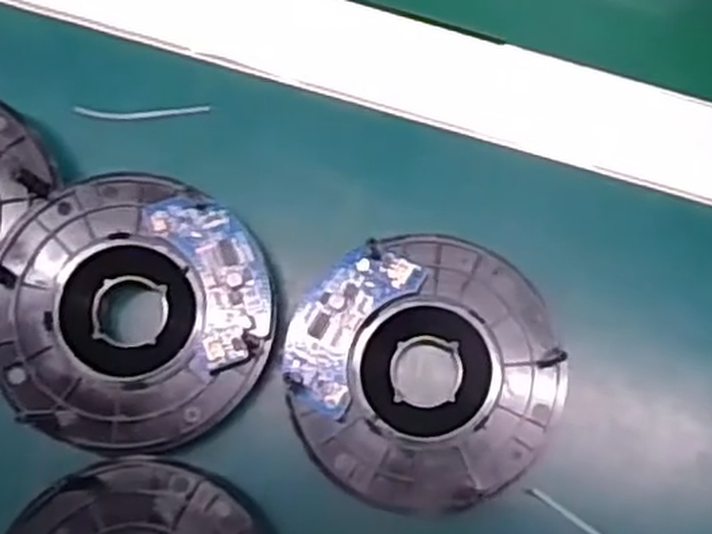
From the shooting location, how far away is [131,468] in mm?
318

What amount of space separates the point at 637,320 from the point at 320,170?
143 mm

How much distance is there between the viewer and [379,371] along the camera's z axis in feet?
1.049

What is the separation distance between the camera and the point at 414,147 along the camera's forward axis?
35.7 cm

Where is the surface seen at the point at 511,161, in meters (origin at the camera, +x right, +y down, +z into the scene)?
(0.065, -0.043, 0.350)

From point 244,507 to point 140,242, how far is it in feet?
0.352

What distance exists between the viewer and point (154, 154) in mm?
363

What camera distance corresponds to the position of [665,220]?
0.331 metres

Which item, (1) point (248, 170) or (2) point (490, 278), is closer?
(2) point (490, 278)

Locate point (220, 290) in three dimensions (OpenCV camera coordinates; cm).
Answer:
(-4.9, 0.9, 32.2)

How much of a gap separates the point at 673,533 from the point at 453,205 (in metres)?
0.159

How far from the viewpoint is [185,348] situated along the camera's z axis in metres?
0.328

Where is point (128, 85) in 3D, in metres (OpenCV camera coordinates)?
(-0.091, -0.073, 0.366)

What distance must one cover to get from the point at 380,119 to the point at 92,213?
118 mm

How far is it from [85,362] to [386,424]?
0.368 ft

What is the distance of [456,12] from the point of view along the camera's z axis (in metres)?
0.441

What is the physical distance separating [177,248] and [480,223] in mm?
120

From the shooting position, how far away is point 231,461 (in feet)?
1.093

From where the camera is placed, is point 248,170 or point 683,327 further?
point 248,170

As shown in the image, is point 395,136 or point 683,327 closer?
point 683,327

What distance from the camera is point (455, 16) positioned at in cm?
44.2
